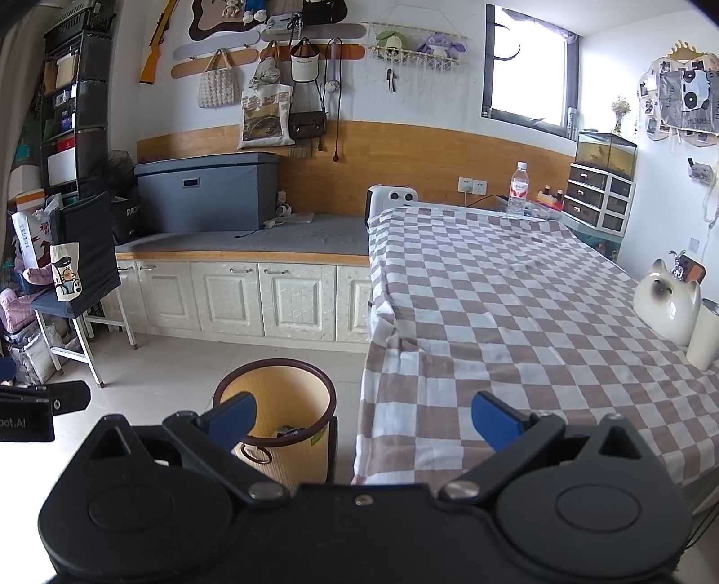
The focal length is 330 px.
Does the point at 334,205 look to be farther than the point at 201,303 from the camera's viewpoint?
Yes

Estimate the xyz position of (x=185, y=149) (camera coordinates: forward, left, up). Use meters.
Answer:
(1.638, 1.100, 0.984)

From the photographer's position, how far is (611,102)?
1.08 meters

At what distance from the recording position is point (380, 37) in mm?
1308

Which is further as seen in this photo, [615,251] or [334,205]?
[334,205]

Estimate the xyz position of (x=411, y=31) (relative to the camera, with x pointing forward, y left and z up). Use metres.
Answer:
(1.314, -0.236, 1.508)

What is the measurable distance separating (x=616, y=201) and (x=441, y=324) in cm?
143.7

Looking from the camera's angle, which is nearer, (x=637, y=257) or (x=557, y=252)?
(x=557, y=252)

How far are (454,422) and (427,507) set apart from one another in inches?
9.47

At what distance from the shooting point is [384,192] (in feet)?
4.63

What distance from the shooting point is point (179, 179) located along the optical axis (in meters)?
1.38

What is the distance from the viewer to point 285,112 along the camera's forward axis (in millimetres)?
1477

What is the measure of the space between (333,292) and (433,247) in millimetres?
786

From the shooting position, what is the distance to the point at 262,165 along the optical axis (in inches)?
56.59

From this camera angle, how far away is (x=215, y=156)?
134.2 centimetres

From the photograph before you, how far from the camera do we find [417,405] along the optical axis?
0.30 meters

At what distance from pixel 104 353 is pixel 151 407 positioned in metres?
0.61
